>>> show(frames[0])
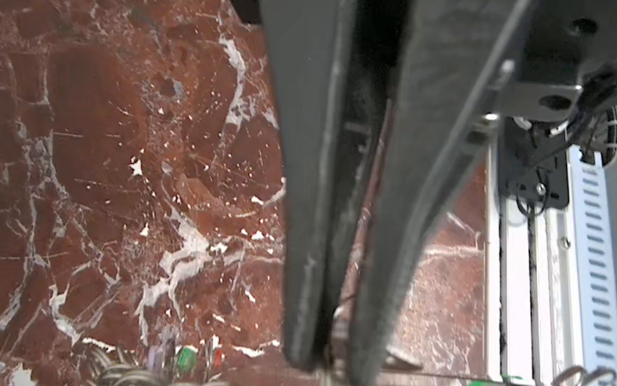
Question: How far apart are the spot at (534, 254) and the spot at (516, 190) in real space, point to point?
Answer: 5.7 cm

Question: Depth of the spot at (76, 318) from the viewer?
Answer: 36.4 cm

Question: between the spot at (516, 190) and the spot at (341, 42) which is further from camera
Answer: the spot at (516, 190)

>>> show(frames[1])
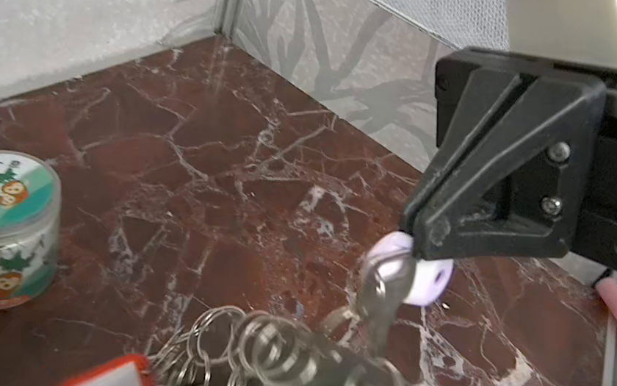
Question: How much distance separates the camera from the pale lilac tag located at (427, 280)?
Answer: 17.8 cm

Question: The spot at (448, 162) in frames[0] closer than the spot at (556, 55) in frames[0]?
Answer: yes

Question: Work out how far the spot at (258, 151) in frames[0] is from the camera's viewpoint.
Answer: 43.1 cm

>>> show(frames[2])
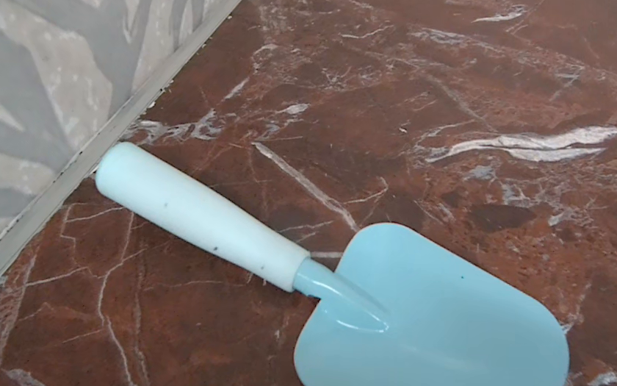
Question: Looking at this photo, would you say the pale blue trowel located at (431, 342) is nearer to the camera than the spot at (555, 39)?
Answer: yes

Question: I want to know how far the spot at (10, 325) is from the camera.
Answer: 22.1 cm

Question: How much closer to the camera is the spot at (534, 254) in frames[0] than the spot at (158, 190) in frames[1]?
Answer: 9.8 cm

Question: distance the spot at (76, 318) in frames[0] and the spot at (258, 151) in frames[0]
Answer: 18.1 cm

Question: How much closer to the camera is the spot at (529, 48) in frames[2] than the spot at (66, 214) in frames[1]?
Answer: 20.1 cm

